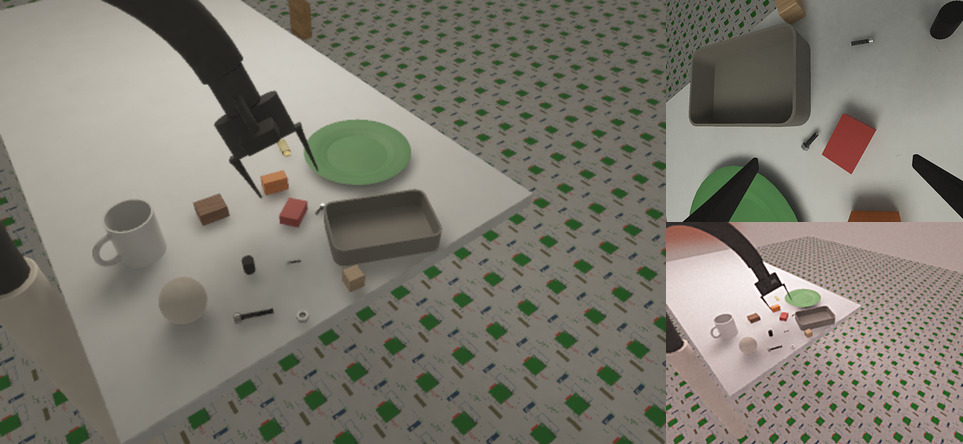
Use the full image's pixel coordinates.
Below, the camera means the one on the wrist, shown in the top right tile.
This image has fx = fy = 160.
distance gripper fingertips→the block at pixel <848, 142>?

5.1 cm

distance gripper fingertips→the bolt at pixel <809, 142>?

7.9 cm

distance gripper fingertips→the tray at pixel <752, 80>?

17.8 cm

